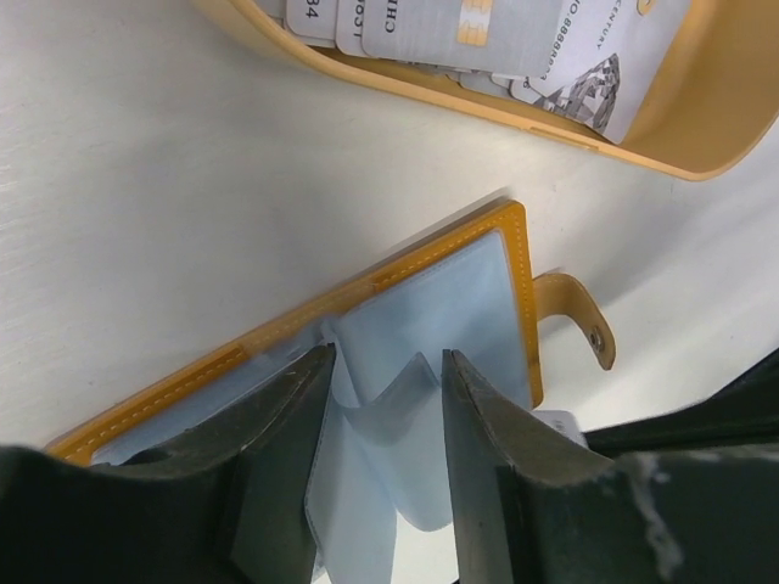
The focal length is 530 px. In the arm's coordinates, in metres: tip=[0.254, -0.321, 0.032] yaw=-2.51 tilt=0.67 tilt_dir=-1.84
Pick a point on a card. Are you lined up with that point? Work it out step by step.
Card: at (485, 35)
Where the gripper would land if lowered straight down: (367, 333)
Error right in the image ≈ 0.026 m
Error up in the image ≈ 0.081 m
Image right, in the arm's axes = (cos(yaw), sin(yaw)) = (cos(-2.51), sin(-2.51)) = (-0.807, -0.590)
Image up, in the arm's axes = (-sin(yaw), cos(yaw)) = (0.590, -0.807)
Move = error right × image right + error up × image up = 0.026 × (-0.807, -0.590) + 0.081 × (0.590, -0.807) = (0.027, -0.081) m
Target = tip + move = (0.254, -0.321) + (0.027, -0.081) = (0.281, -0.402) m
Distance to move = √(0.027² + (-0.081)²) = 0.085 m
Lined up (within 0.02 m)? 0.085 ≥ 0.02, so no
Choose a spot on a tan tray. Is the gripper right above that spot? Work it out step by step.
Tan tray: at (735, 61)
Where the gripper would land if lowered straight down: (367, 333)
Error right in the image ≈ 0.135 m
Error up in the image ≈ 0.072 m
Image right, in the arm's axes = (cos(yaw), sin(yaw)) = (cos(-2.51), sin(-2.51)) = (-0.807, -0.590)
Image up, in the arm's axes = (-sin(yaw), cos(yaw)) = (0.590, -0.807)
Move = error right × image right + error up × image up = 0.135 × (-0.807, -0.590) + 0.072 × (0.590, -0.807) = (-0.066, -0.138) m
Target = tip + move = (0.254, -0.321) + (-0.066, -0.138) = (0.188, -0.459) m
Distance to move = √((-0.066)² + (-0.138)²) = 0.153 m
Lined up (within 0.02 m)? 0.153 ≥ 0.02, so no
